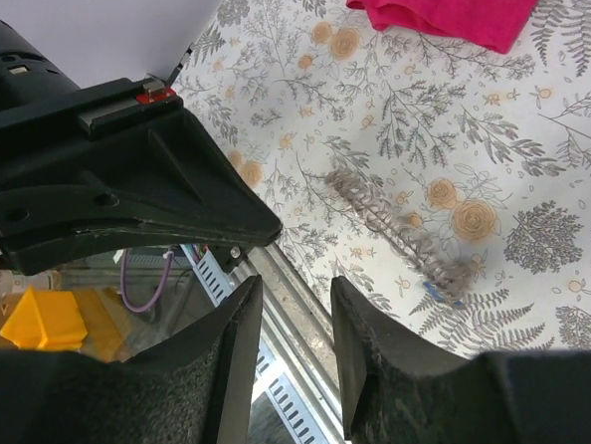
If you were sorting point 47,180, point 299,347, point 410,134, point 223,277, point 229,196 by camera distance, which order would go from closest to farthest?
1. point 47,180
2. point 229,196
3. point 410,134
4. point 299,347
5. point 223,277

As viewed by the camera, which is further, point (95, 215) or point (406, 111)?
point (406, 111)

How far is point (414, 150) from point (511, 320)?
18.7cm

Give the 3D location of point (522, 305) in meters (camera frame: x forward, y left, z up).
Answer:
(0.334, -0.199, -0.073)

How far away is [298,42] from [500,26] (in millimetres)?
244

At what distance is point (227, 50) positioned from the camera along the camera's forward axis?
1.924 feet

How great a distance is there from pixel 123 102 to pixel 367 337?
16.3cm

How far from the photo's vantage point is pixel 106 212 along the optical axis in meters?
0.169

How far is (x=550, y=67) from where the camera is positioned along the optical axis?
344mm

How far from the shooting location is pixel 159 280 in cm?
61.7

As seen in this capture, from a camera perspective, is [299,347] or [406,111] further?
[299,347]

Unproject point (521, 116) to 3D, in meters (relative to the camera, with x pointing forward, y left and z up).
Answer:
(0.352, -0.206, 0.096)

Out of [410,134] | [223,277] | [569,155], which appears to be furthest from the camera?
[223,277]

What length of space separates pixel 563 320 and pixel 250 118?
16.87 inches

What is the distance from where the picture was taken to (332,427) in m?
0.420

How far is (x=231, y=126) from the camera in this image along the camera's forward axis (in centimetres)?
56.3

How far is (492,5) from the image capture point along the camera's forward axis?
36.1cm

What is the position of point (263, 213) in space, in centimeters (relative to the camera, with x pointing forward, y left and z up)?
(19.2, 1.6, 0.4)

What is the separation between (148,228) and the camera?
0.183m

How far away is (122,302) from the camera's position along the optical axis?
2.196 feet

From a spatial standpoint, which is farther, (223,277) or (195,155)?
(223,277)

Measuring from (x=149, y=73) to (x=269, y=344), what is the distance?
0.524m

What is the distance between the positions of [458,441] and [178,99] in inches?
7.70
